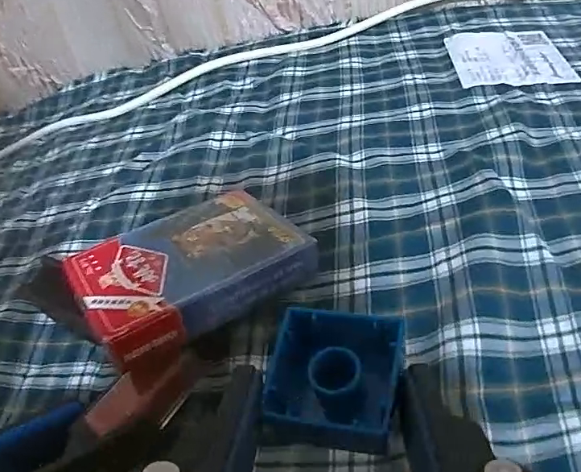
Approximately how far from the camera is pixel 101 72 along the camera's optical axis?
430 mm

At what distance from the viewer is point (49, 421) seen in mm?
162

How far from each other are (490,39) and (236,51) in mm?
202

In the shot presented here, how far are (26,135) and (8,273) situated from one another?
193 millimetres

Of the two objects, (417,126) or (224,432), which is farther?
(417,126)

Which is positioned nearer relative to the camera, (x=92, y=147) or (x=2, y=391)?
(x=2, y=391)

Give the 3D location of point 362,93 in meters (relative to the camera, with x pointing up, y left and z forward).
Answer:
(0.088, -0.044, 0.295)

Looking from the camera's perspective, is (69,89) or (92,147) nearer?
(92,147)

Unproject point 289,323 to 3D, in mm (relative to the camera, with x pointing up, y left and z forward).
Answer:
(-23, 0, 127)

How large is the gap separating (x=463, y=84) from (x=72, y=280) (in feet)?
0.780

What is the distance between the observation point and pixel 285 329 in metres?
0.126

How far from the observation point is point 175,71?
1.307 feet

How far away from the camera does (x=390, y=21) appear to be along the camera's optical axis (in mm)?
362

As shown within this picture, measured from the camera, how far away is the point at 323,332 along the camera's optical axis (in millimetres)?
127

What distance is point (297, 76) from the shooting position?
32.9cm

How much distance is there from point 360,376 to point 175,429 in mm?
86

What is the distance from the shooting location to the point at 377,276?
195 mm

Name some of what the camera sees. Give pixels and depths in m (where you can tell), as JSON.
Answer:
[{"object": "hollow blue building block", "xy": [331, 376], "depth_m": 0.122}, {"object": "white cable", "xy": [155, 93]}, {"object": "paper label", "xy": [508, 56], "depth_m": 0.289}]
